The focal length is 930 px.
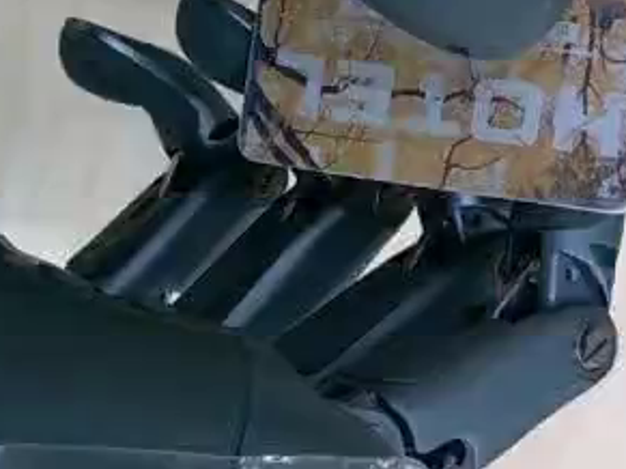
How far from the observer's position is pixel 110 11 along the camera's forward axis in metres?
0.20

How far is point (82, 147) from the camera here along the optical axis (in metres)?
0.22

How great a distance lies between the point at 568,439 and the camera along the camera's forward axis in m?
0.27

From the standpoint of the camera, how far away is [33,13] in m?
0.20
